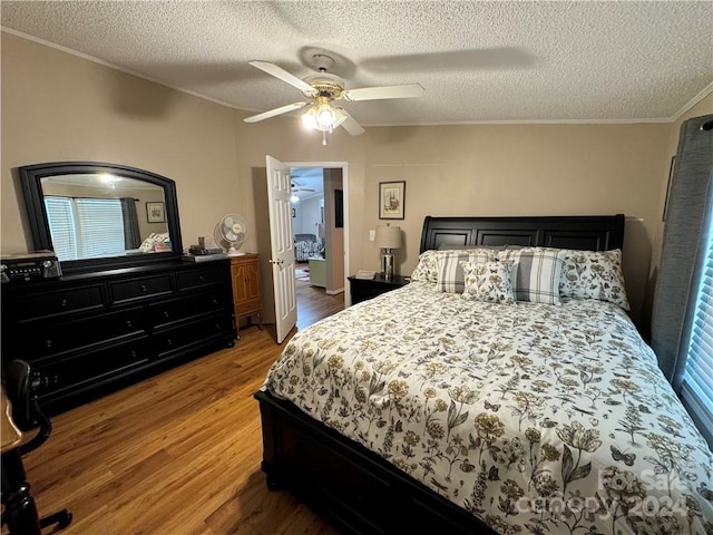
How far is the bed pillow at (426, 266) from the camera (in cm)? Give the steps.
Edge pixels: (427, 250), (427, 282)
Actual span: about 30.2 cm
Span in the image = 282 - 250 = 32 px
Focal length: about 310 px
Distance from the camera = focal length * actual span / span in the image = 310 * 30.2 / 32 = 292.6 cm
